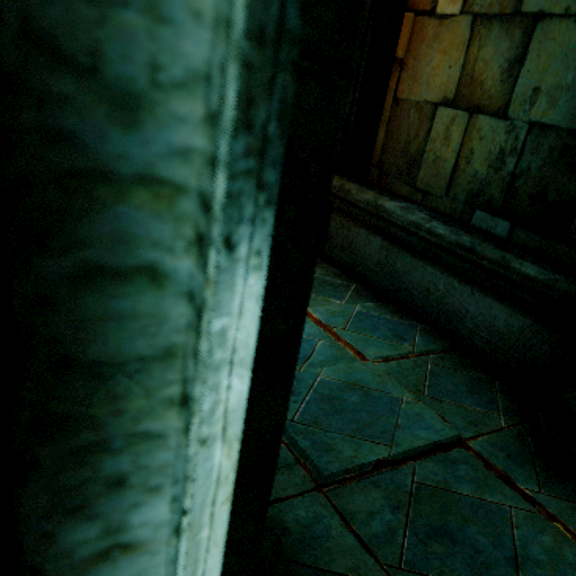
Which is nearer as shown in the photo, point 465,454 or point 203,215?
point 203,215

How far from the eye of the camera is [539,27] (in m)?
3.86

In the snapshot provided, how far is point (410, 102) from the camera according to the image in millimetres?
5080

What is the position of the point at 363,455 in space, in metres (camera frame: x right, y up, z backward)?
(0.38, -0.84, -2.40)

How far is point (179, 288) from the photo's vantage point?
0.25 meters

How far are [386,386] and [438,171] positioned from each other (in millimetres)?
2535

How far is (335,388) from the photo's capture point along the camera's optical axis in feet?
9.74

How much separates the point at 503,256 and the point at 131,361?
3742 millimetres

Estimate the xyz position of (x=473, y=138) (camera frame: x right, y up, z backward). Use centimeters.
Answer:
(164, 129, -441)

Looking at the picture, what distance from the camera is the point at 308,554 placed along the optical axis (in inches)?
73.0

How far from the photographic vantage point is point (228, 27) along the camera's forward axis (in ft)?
0.74

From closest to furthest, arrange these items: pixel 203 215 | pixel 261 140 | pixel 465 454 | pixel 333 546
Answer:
pixel 203 215
pixel 261 140
pixel 333 546
pixel 465 454

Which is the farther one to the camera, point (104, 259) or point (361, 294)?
point (361, 294)

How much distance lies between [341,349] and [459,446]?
1196mm

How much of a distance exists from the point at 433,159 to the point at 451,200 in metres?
0.46

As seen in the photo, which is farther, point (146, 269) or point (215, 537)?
point (215, 537)

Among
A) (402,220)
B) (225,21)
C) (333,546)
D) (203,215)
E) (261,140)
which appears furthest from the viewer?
(402,220)

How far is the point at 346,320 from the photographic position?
3986 mm

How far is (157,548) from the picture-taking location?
0.31 metres

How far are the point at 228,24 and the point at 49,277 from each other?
0.42ft

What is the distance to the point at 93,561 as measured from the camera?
0.95 ft

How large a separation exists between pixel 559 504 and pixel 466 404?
2.96 ft

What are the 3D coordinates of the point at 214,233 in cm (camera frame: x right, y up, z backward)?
(-4, 3, -27)
